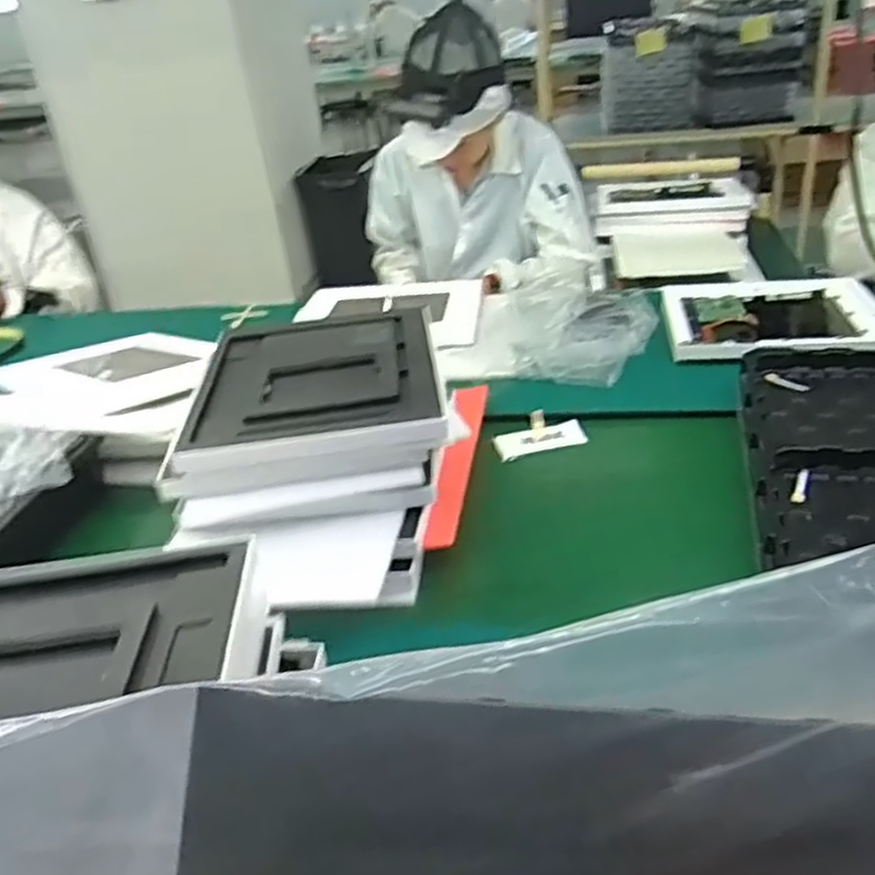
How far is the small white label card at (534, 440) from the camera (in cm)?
98.4
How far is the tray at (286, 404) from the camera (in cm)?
84.8
